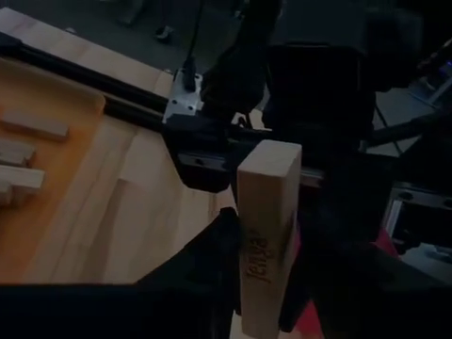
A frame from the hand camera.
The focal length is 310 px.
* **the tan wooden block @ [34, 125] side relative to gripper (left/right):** Left
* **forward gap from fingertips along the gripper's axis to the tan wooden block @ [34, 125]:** 28.9 cm
